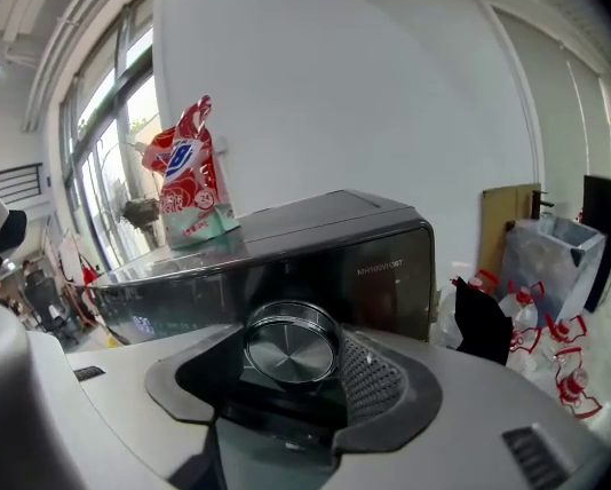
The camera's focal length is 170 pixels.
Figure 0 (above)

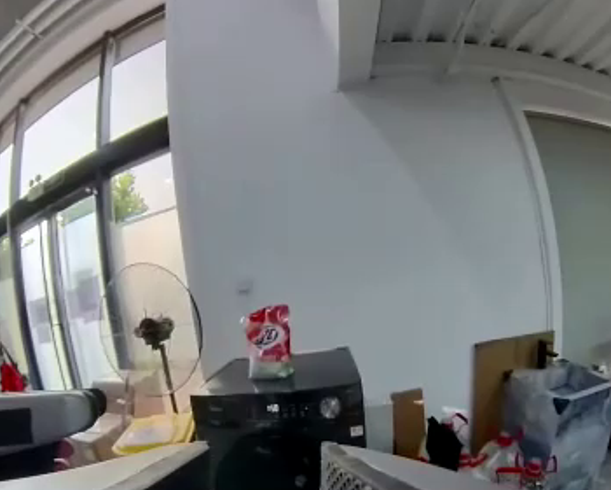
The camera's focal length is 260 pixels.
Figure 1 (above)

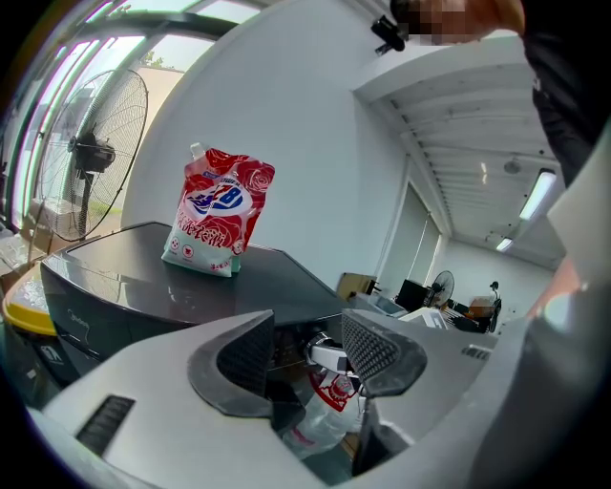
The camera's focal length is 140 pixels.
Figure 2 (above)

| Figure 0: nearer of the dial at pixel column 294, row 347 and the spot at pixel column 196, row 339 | spot at pixel column 196, row 339 |
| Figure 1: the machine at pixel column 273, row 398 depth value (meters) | 0.719 |
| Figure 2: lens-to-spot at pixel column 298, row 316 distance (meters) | 0.222 |
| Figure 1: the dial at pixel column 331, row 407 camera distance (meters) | 0.699 |
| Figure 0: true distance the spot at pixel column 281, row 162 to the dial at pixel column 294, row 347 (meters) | 0.854 |
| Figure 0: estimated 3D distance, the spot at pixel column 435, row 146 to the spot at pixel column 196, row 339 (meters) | 1.062 |
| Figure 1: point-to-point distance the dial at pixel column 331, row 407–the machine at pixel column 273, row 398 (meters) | 0.182 |
